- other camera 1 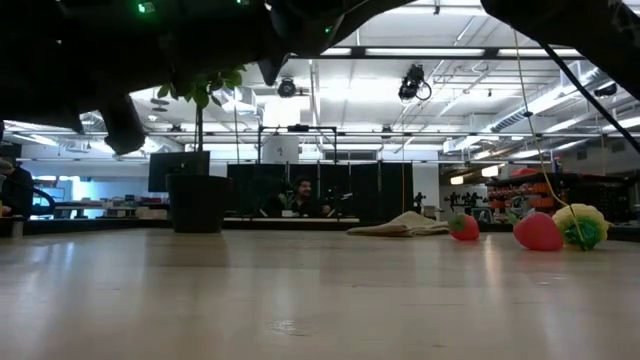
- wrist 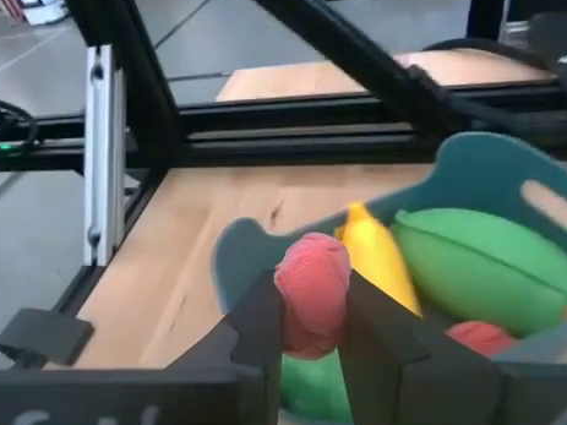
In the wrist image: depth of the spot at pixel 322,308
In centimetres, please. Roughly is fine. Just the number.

9

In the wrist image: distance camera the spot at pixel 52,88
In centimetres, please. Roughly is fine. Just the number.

258

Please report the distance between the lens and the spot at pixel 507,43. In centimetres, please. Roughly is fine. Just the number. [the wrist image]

37

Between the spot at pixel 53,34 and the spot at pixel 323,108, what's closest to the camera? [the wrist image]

spot at pixel 323,108

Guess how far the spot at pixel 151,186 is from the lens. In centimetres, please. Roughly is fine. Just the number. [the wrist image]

33

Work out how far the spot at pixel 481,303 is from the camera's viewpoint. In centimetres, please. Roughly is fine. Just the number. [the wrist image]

16

